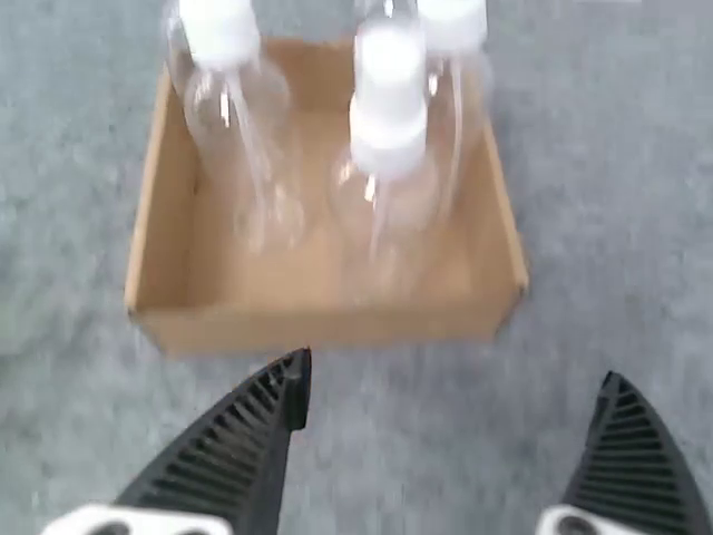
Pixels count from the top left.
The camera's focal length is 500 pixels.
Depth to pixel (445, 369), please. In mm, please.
228 mm
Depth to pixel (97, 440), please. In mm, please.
216 mm
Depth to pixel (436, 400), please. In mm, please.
221 mm
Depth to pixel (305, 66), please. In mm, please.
264 mm
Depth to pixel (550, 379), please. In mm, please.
225 mm
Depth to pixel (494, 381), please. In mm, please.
225 mm
